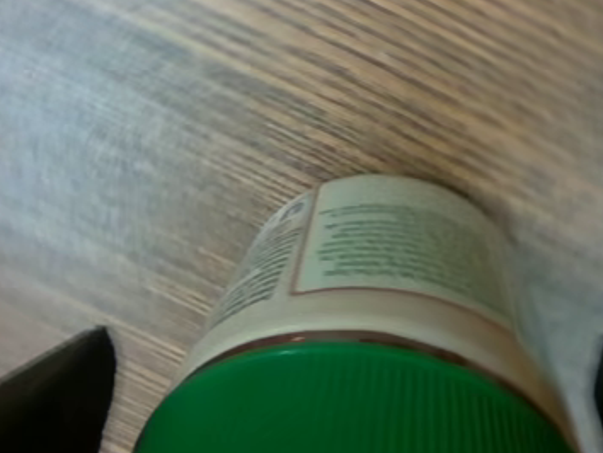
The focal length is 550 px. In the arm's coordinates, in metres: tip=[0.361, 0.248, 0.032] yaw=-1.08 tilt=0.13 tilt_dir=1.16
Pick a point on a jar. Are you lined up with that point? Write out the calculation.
Jar: pixel (356, 363)
Spot straight below the gripper: (368, 243)
Offset right in the picture ≈ 0.002 m
Offset up in the picture ≈ 0.019 m (measured in the arm's xy plane; from this camera angle, the point appears below the landing spot)
Picture right, in the arm's axes = (cos(yaw), sin(yaw)) = (cos(-1.08), sin(-1.08)) = (0.471, -0.882)
Picture up, in the arm's axes = (-sin(yaw), cos(yaw)) = (0.882, 0.471)
Move = offset right * picture right + offset up * picture up = 0.002 * (0.471, -0.882) + 0.019 * (0.882, 0.471) = (0.018, 0.007) m
Target = tip + move = (0.361, 0.248) + (0.018, 0.007) = (0.379, 0.255) m
Length of the move = sqrt(0.018^2 + 0.007^2) = 0.019 m
Lined up (within 0.02 m)? 0.019 < 0.02, so yes
